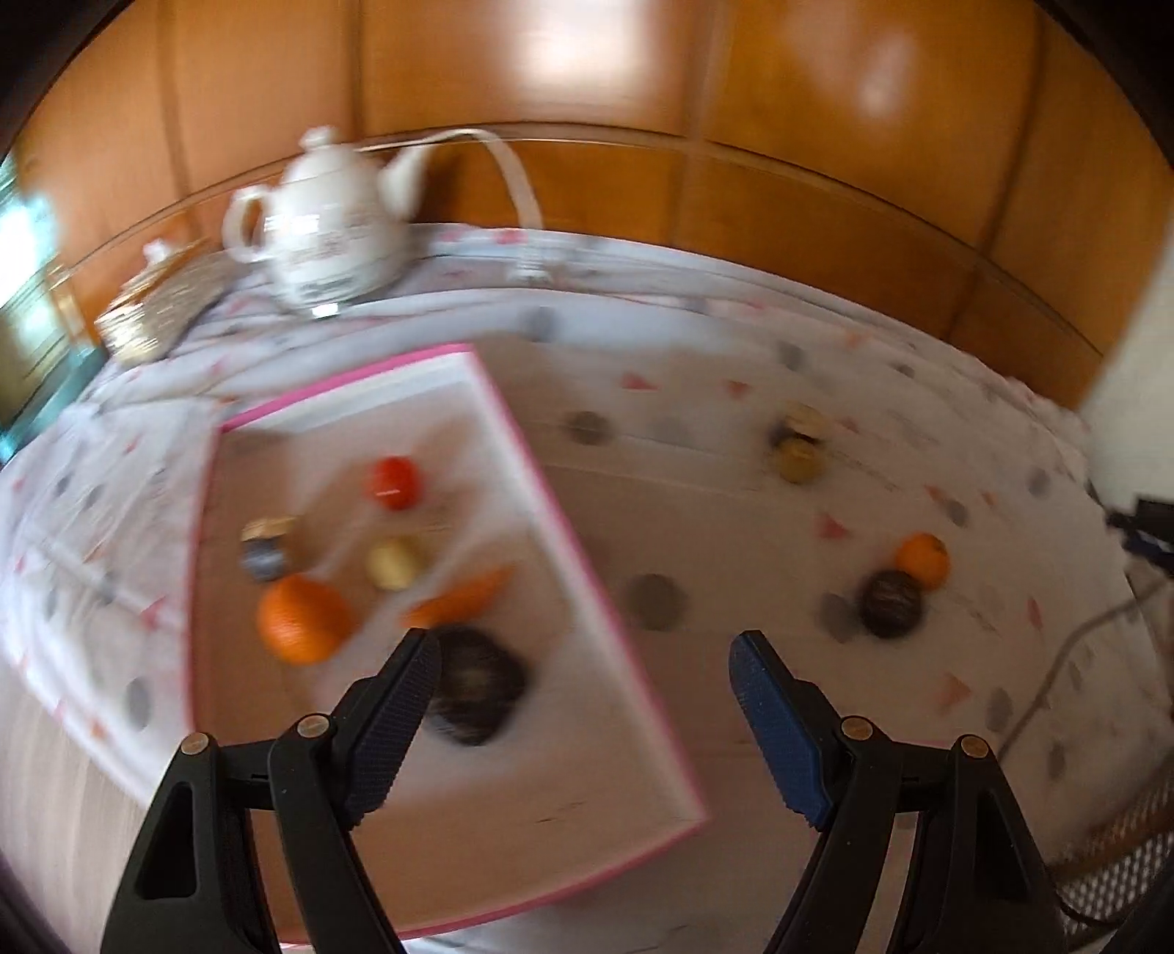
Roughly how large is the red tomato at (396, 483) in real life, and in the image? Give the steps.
True span ~ 2.8 cm
Opposite edges: (396, 456), (396, 511)
Span in the image = 511 - 456 = 55 px
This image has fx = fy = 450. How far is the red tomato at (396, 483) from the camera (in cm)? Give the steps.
Distance = focal length * true span / span in the image = 450 * 2.8 / 55 = 22.9 cm
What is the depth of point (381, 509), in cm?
23.1
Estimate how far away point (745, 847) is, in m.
0.142
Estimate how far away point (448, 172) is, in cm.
39.3
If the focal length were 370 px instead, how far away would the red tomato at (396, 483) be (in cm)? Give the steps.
Distance = focal length * true span / span in the image = 370 * 2.8 / 55 = 18.8 cm
